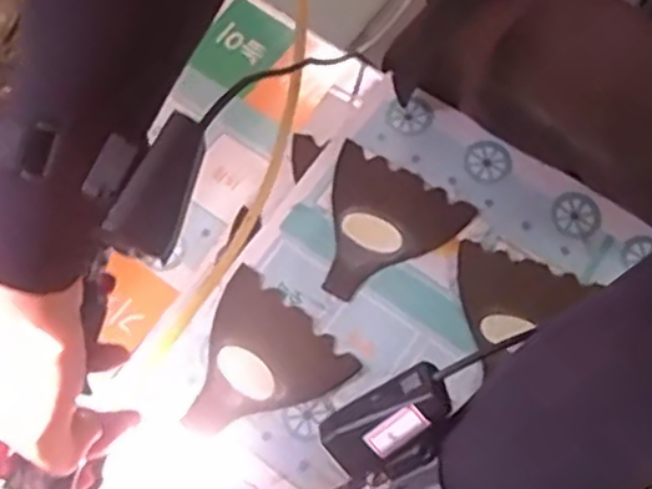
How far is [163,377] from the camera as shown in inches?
23.80

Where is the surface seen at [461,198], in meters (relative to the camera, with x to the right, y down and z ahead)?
(0.113, -0.038, 0.668)

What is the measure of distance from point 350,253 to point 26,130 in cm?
33.5

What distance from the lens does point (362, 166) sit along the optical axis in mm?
676

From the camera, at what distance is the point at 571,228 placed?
26.17 inches

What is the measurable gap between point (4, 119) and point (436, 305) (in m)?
0.375

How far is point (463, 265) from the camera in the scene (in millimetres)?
645

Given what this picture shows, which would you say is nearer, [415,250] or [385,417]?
[385,417]

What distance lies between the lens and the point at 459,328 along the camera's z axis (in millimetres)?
626

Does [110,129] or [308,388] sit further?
[308,388]

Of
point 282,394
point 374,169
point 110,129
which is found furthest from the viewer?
point 374,169

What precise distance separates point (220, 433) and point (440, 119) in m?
0.321

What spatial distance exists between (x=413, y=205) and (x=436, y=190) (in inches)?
0.96

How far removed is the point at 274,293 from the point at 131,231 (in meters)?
0.278

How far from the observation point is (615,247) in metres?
0.661

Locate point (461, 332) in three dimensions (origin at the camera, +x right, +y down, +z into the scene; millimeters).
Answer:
(105, 68, 625)

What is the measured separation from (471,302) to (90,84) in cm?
36.7

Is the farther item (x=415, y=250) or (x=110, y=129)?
(x=415, y=250)

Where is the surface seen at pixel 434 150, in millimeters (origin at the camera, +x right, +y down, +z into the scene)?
(92, -80, 682)

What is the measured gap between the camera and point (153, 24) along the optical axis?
1.290 feet

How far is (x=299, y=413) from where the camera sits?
60.4cm

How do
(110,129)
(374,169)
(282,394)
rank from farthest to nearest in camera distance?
1. (374,169)
2. (282,394)
3. (110,129)

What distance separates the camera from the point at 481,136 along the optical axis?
2.258ft
